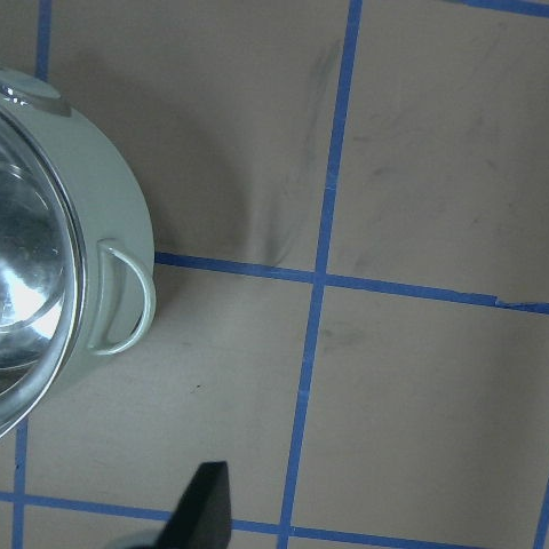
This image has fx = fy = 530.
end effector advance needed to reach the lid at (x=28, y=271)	25.4 cm
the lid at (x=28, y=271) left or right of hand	Left
